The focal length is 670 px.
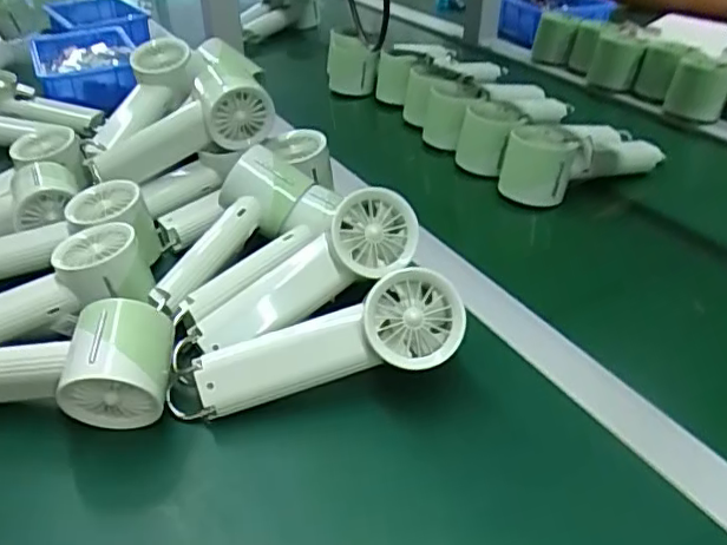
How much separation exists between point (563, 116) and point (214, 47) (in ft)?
1.385

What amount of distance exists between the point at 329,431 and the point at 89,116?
0.571 meters

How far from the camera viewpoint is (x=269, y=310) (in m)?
0.460

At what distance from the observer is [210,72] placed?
0.636 m

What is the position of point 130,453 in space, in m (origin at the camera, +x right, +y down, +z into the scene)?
(-0.148, 0.115, 0.412)

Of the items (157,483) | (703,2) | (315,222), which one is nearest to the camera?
(157,483)

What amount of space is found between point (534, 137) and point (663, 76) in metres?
0.315

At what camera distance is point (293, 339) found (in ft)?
1.401

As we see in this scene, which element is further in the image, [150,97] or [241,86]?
[150,97]

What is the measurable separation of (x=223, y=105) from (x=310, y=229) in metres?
0.152

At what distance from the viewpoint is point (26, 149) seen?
2.091 feet

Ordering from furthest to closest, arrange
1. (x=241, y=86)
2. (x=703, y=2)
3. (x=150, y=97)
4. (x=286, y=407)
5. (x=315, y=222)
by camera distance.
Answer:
1. (x=703, y=2)
2. (x=150, y=97)
3. (x=241, y=86)
4. (x=315, y=222)
5. (x=286, y=407)

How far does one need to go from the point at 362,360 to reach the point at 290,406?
0.193ft

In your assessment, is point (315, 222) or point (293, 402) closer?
point (293, 402)

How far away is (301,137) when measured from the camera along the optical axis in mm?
635

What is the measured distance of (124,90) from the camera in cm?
81.2

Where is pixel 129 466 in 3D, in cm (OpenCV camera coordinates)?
(-14.5, 12.1, 40.4)

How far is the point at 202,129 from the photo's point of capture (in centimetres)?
59.5

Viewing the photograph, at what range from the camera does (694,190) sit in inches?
30.99

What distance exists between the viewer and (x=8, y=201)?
572 mm

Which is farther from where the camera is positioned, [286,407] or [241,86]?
[241,86]

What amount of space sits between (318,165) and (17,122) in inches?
15.77

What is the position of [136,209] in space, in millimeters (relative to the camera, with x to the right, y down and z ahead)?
(-191, -53, 547)
